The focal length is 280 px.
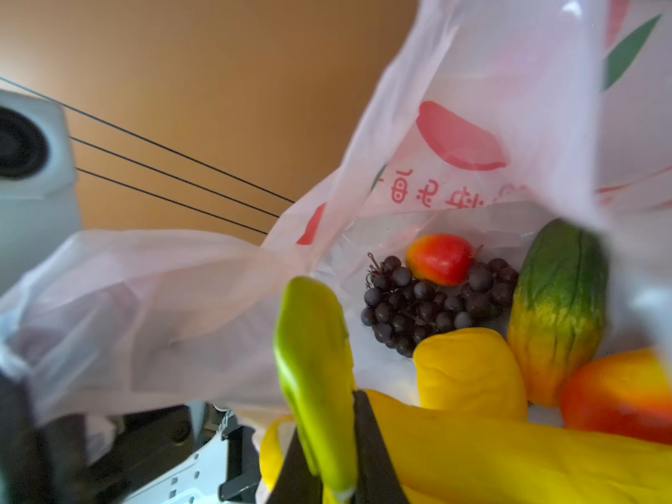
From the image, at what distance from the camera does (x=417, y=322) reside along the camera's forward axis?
25.7 centimetres

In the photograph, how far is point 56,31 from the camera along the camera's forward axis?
32.2cm

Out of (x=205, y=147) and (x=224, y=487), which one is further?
(x=205, y=147)

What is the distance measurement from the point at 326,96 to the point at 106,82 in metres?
0.286

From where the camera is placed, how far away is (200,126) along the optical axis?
1.345ft

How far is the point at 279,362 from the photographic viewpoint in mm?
63

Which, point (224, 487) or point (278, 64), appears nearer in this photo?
point (224, 487)

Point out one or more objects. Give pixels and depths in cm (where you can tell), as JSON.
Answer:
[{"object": "bananas", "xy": [494, 450]}, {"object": "big green fruit", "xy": [559, 315], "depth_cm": 17.7}, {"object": "small red fruit", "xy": [440, 260], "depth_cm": 24.7}]

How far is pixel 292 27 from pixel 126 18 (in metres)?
0.195

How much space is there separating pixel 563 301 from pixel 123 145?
0.516 m

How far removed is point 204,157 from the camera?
43.2 centimetres

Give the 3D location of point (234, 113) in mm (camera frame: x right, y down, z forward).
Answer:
(-146, -189, 413)

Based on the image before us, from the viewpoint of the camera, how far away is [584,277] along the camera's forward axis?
0.172 meters

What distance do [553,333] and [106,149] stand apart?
20.96 inches

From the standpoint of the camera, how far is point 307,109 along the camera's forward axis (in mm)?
439

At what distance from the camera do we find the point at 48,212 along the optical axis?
10.6 cm

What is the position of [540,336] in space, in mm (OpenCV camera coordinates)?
(136, 52, 184)
